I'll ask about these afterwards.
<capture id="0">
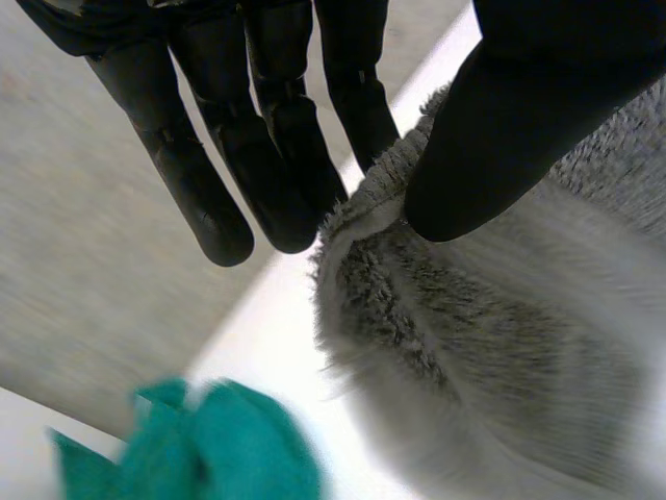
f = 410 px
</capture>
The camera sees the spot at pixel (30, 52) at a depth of 49.8 cm.
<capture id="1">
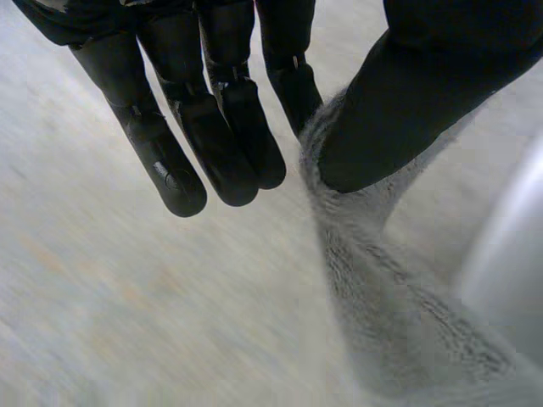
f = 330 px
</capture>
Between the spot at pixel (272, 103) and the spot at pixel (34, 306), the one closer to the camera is the spot at pixel (34, 306).
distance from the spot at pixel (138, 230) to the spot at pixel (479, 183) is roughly 63.9 cm
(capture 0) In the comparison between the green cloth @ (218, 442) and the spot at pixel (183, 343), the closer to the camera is the green cloth @ (218, 442).
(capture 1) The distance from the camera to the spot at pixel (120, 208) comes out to 58.5 cm.
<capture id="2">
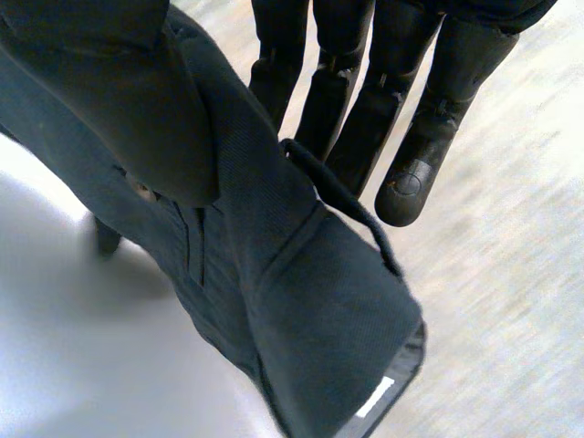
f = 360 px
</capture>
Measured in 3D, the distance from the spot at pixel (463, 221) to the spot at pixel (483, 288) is 9.8 cm.
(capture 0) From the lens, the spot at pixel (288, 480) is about 28.4 cm away.
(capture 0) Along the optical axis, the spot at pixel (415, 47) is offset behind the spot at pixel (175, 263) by 11.1 cm.
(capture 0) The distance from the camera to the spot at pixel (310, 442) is 31.2 cm.
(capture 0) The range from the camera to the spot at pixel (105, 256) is 56.3 cm.
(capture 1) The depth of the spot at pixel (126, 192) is 59.3 cm.
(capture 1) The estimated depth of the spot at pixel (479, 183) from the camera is 63.6 cm.
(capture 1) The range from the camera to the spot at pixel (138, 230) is 57.7 cm.
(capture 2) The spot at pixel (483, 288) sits 49.4 cm from the camera.
